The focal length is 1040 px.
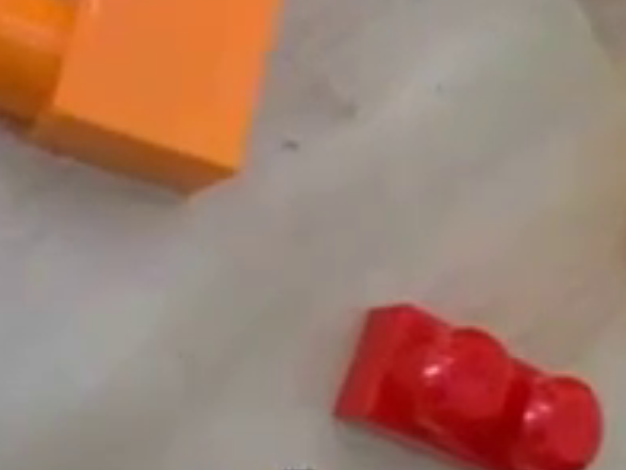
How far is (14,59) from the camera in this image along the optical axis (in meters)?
0.23

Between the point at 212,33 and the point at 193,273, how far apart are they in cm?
5.8

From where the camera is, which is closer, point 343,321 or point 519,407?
point 519,407

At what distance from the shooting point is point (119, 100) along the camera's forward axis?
0.23 m

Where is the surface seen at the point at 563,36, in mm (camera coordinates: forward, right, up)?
(318, 77, 62)

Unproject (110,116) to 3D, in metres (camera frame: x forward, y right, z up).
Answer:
(0.230, -0.038, 0.023)

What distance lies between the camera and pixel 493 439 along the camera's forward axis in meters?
0.26

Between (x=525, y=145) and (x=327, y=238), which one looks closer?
(x=327, y=238)

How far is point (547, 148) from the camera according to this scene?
0.31 m

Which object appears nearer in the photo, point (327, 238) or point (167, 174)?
point (167, 174)

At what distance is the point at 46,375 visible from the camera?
249mm

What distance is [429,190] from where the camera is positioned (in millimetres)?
293

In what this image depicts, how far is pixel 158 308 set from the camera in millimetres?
260

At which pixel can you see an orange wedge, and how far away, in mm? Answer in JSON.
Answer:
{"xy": [145, 1], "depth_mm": 235}

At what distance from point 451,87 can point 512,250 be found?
0.163 feet

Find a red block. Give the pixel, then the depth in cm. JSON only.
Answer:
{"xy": [474, 394], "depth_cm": 24.9}

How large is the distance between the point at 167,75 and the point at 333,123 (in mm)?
60

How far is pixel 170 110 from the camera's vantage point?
234 millimetres

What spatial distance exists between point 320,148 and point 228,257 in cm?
3.8
